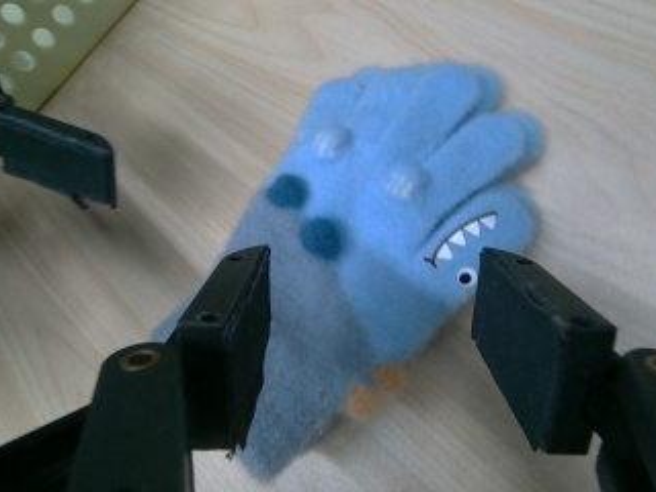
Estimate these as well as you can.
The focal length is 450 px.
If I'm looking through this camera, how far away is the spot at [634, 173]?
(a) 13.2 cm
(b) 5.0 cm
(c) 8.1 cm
a
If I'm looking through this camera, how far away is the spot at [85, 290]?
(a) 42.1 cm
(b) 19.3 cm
b
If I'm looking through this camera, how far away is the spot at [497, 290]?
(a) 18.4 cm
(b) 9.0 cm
b
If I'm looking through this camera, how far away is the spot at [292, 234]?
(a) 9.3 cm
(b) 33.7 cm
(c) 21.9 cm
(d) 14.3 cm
d
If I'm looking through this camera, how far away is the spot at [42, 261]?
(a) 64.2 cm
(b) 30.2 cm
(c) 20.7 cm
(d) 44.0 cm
c
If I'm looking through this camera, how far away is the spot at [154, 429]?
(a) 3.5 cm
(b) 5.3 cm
b
